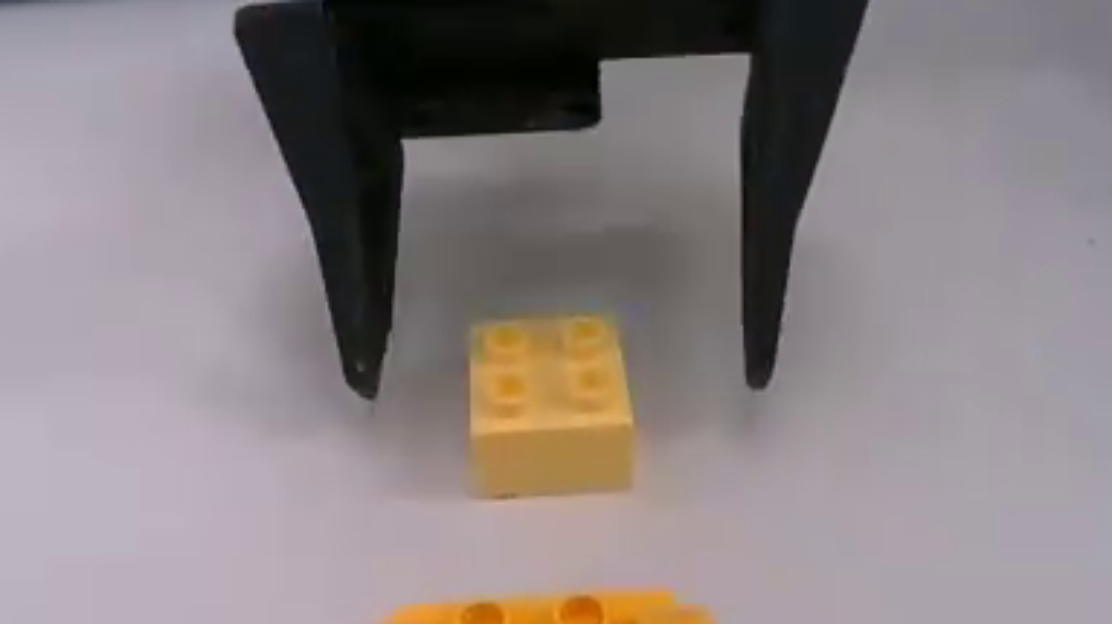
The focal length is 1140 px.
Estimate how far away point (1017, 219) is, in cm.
30.2
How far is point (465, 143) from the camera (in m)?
0.34
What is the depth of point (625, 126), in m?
0.35
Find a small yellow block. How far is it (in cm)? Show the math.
Position in the image: (553, 416)
Edge pixels: (471, 406), (631, 406)
Size in the image = 631 - 471 = 160 px
True size ≈ 3.2 cm
Distance from the camera = focal length * true size / size in the image = 1140 * 3.2 / 160 = 22.8 cm
